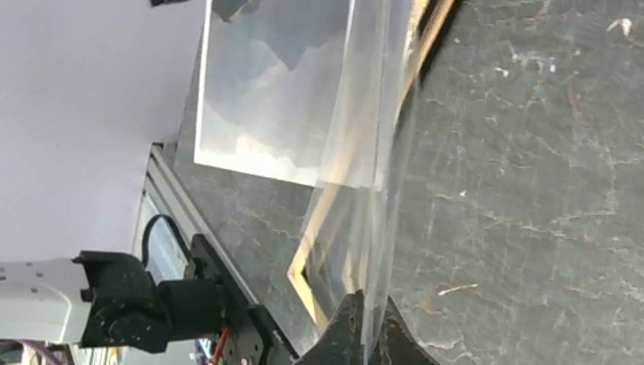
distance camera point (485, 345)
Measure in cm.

32.7cm

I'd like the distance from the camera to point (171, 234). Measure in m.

0.749m

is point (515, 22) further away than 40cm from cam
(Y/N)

N

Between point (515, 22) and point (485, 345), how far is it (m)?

0.186m

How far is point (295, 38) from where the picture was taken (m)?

0.523m

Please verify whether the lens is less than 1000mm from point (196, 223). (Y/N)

Y

